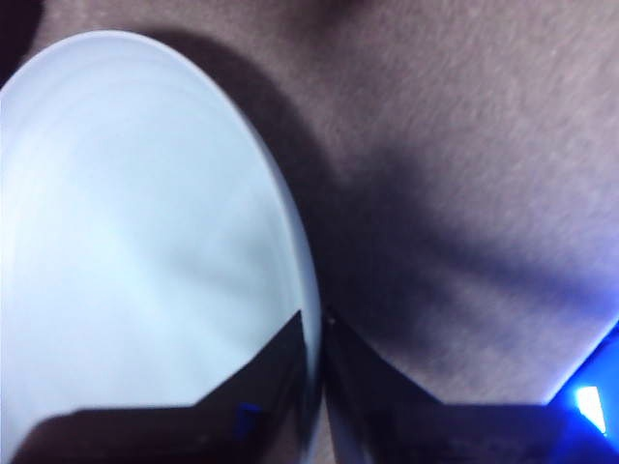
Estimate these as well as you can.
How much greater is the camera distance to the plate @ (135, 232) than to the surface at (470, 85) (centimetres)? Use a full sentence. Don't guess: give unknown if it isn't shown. The front-to-back separation from the surface at (470, 85) back to the plate @ (135, 232) is 4.3 cm.
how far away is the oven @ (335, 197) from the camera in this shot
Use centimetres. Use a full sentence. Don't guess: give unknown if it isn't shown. unknown
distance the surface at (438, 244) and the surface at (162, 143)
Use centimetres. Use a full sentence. The estimated distance from the surface at (162, 143) to the surface at (438, 244) is 11.1 cm.
